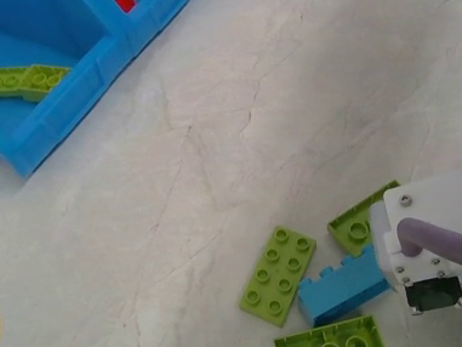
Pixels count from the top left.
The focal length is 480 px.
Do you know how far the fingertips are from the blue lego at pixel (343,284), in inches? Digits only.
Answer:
9
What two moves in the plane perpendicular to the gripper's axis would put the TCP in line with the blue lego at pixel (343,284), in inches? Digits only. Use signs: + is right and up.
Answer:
[3, -6]
